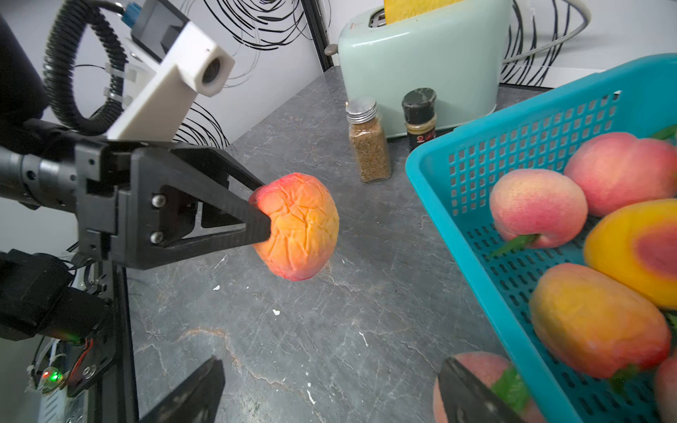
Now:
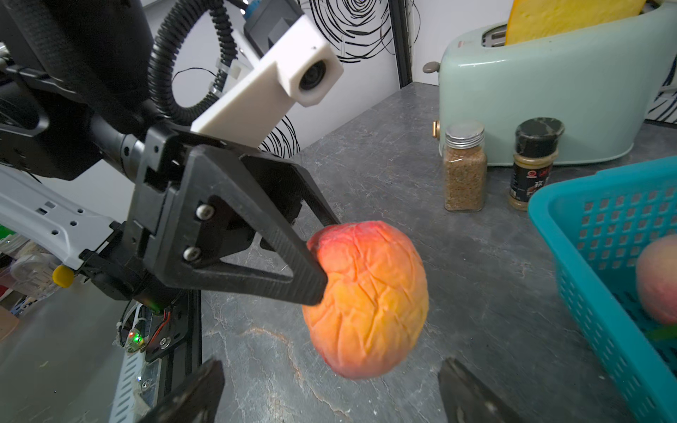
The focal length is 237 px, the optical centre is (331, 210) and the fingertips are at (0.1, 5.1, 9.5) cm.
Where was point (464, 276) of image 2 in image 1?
[377, 237]
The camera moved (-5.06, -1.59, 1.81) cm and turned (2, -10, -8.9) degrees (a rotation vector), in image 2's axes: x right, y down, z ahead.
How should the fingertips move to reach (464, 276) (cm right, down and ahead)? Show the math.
Same point in image 1: (377, 237)
Lens distortion: small
Without the rotation = (377, 237) rotated by (-2, 10, 8.9) degrees = (416, 257)
Parallax in x = 416 − 464 = -48 px
Pixels from centre = 416 − 331 = 85 px
Depth = (focal length × move right − pixels from centre × move ahead) ÷ parallax = (237 × (-5.06) − 85 × 1.81) ÷ (-48) = (-1199.22 − 153.85) ÷ (-48) = -1353.07 ÷ (-48) = 28.2 cm
Right of the camera ≈ 15.9 cm
Down from the camera ≈ 7.3 cm
Offset = (right, down, depth) − fingertips = (15.9, 7.3, 28.2) − (0.1, 5.1, 9.5) = (15.8, 2.2, 18.7) cm
Would the fingertips close on that exact spot? no
